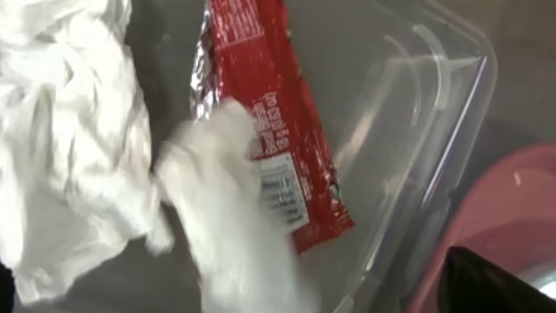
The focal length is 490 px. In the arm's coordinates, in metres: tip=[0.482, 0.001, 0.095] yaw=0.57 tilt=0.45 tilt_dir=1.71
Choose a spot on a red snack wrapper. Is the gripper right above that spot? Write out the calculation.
Red snack wrapper: at (247, 65)
Spot straight below the gripper: (187, 202)
Offset right in the image ≈ 0.024 m
Offset up in the image ≈ 0.041 m
Image right, in the arm's axes = (cos(yaw), sin(yaw)) = (cos(0.57), sin(0.57)) = (0.842, 0.540)
Image up, in the arm's axes = (-sin(yaw), cos(yaw)) = (-0.540, 0.842)
Move = offset right * image right + offset up * image up = 0.024 * (0.842, 0.540) + 0.041 * (-0.540, 0.842) = (-0.002, 0.047) m
Target = tip + move = (0.482, 0.001) + (-0.002, 0.047) = (0.480, 0.048) m
Distance to move = sqrt((-0.002)^2 + 0.047^2) = 0.047 m
Lined up (within 0.02 m)? 0.047 >= 0.02, so no
